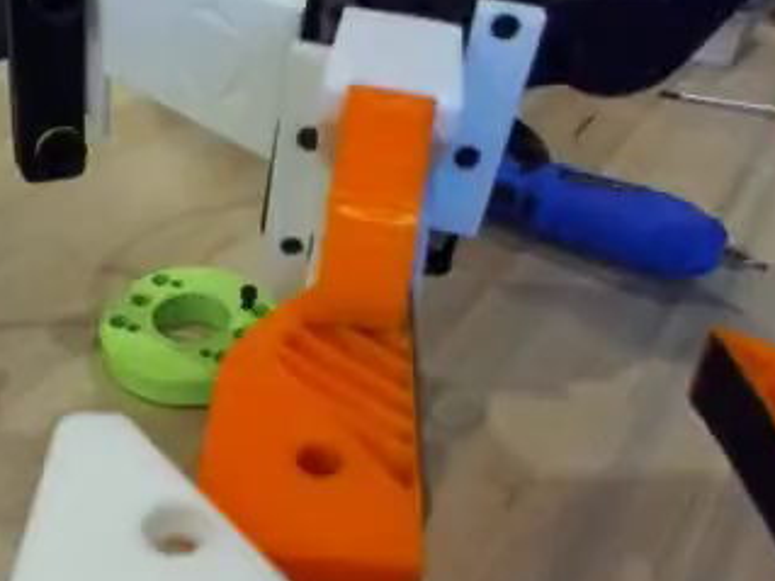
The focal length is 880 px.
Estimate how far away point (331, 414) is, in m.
0.16
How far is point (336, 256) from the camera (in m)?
0.17
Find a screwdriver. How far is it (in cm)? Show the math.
Pixel: (615, 224)
Endpoints: (610, 262), (640, 185)
Apparent span = √((640 - 610)² + (262 - 185)²) = 83 px
Physical span ≈ 4.6 cm
Distance = focal length × physical span / apparent span = 880 × 4.6 / 83 = 48.8 cm
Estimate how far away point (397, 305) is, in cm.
17.5
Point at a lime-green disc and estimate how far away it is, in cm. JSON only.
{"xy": [176, 334], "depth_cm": 44.5}
